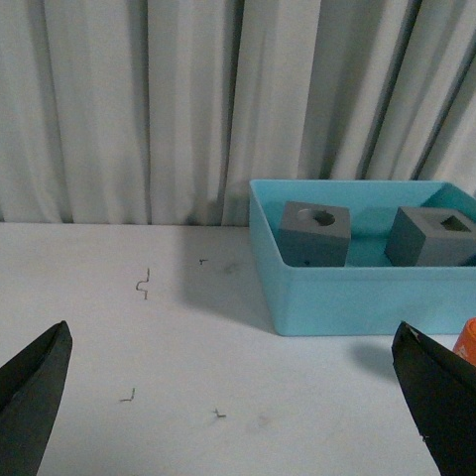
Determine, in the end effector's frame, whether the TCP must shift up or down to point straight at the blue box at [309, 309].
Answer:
down
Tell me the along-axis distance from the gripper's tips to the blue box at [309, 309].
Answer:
~0.261 m
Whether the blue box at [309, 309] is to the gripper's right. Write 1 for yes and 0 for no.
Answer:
1
